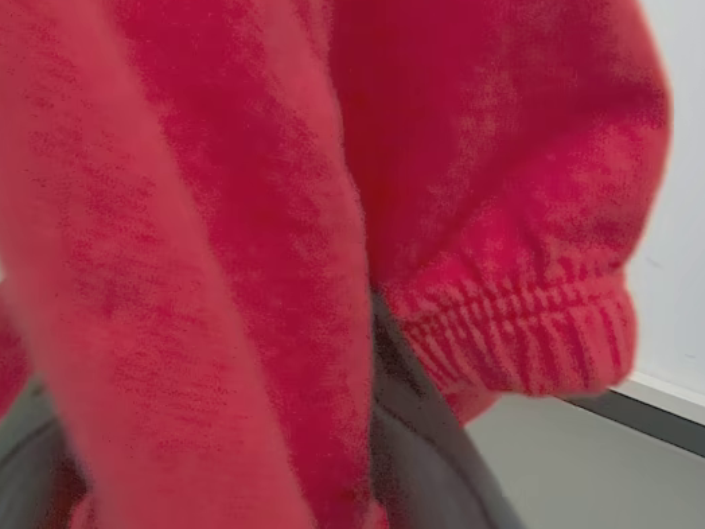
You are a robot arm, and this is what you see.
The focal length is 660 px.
camera to the spot at [581, 438] distance pls
around 71.3 cm
camera to the spot at [647, 298] distance pls
around 67.1 cm
camera to the spot at [654, 426] distance pls
around 71.9 cm
